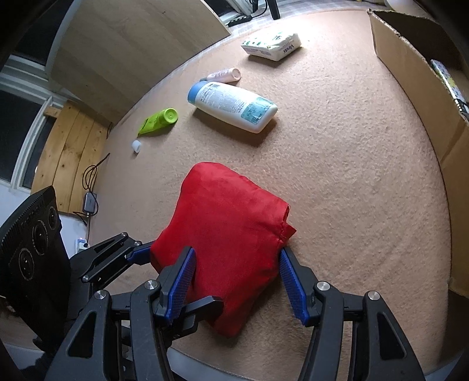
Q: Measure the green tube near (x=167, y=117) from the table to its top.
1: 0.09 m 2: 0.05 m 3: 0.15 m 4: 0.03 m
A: 4: 0.03 m
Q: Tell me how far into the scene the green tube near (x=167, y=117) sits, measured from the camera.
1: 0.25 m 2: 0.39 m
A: 1: 0.25 m
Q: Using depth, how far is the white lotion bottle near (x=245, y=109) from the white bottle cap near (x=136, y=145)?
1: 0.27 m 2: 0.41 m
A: 1: 0.27 m
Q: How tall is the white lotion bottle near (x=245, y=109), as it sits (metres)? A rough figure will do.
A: 0.03 m.
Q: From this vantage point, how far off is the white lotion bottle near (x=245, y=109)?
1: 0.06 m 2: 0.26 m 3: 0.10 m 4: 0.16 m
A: 4: 0.16 m
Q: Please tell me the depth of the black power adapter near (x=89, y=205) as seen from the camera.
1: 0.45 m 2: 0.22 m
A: 1: 0.45 m
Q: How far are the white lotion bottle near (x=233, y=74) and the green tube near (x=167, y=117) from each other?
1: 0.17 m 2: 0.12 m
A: 2: 0.12 m
